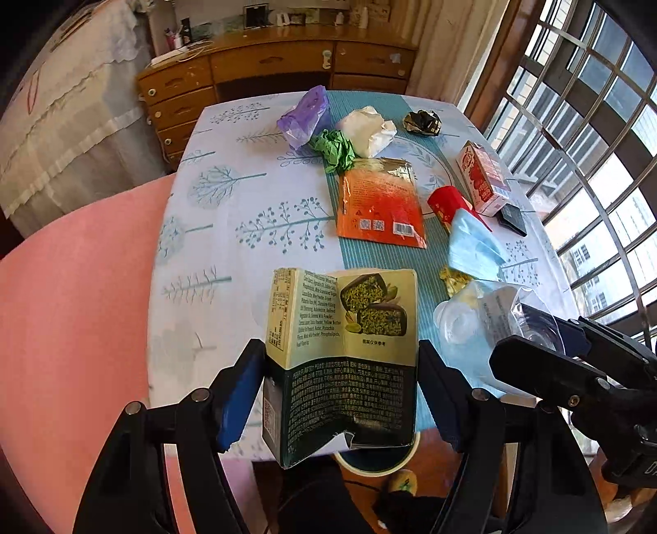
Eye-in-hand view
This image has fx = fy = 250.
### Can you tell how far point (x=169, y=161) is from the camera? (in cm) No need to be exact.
100cm.

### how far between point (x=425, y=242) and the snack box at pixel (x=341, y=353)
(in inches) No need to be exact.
10in.

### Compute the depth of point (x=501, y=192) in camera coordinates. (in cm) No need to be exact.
31cm.

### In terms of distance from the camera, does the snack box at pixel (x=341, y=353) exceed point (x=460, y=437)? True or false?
True.

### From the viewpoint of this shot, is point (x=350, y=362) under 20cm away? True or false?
True.

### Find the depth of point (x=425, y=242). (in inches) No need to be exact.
12in.

